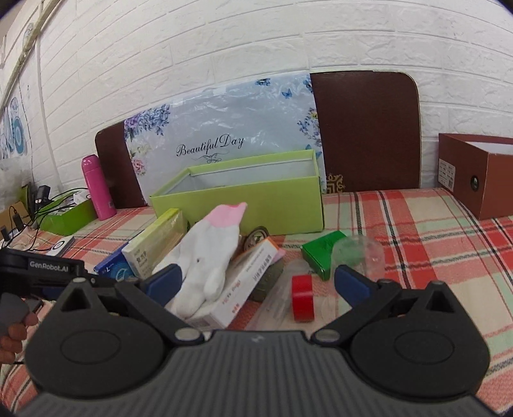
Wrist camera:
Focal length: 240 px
Q1. How wide should I open the fingers to get around the red tape roll?
A1. 0.019 meters

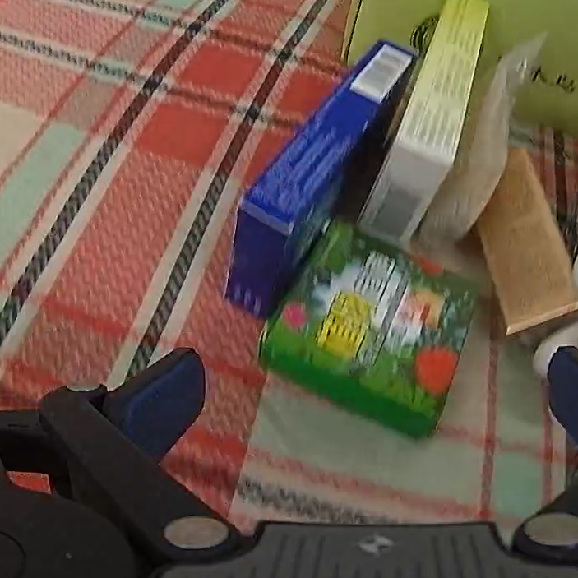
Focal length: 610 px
Q2. How wide should I open the fingers to get around the green picture box?
a. 0.106 meters b. 0.062 meters
A2. b

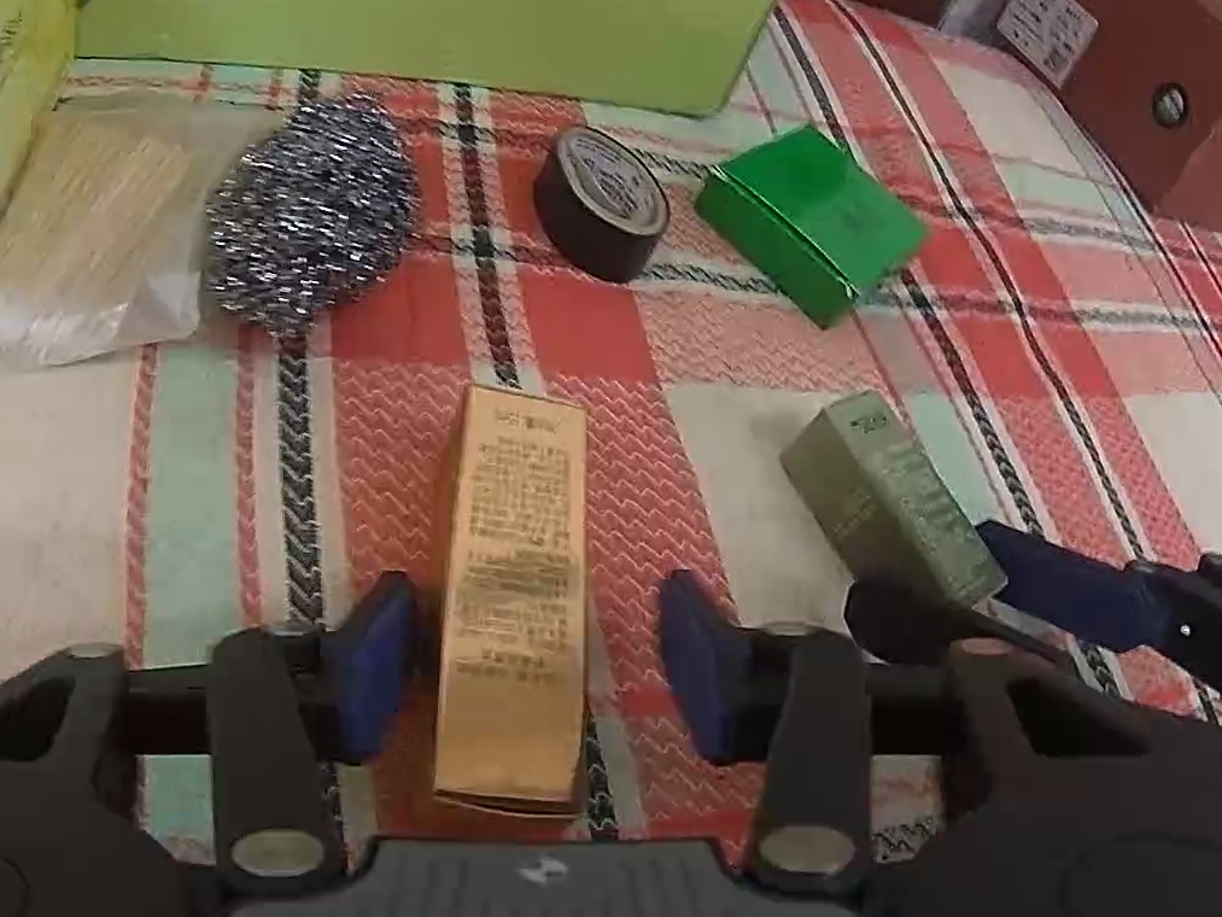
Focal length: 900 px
Q3. How wide should I open the fingers to get around the tall gold box?
a. 0.024 meters b. 0.011 meters c. 0.051 meters
A3. a

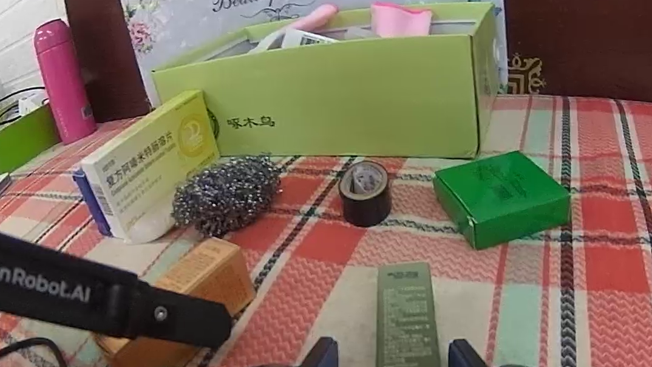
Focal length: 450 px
Q4. How wide should I open the fingers to get around the bright green box near (502, 197)?
a. 0.067 meters b. 0.132 meters c. 0.259 meters d. 0.034 meters
A4. a

